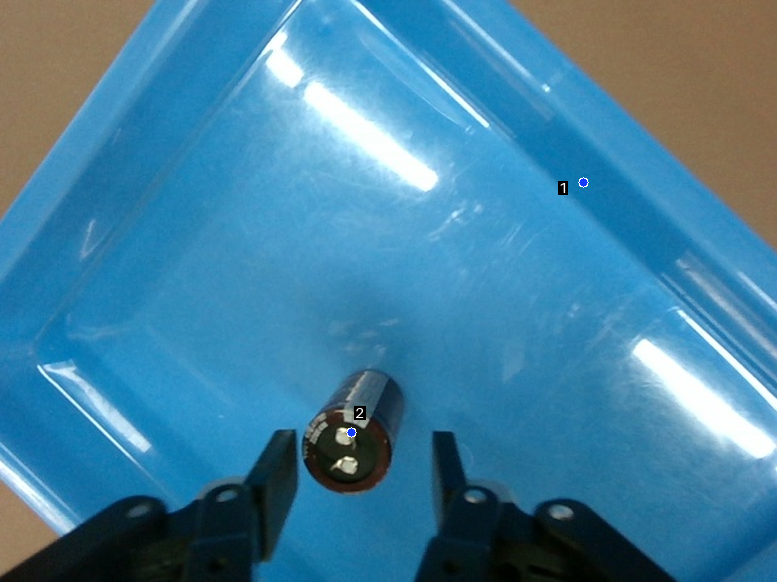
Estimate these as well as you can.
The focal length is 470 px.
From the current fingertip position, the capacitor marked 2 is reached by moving 3 mm left, 19 mm up and 10 mm back.
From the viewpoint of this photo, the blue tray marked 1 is 168 mm away.
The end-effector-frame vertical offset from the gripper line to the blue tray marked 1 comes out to 102 mm up.
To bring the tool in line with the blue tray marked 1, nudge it right.
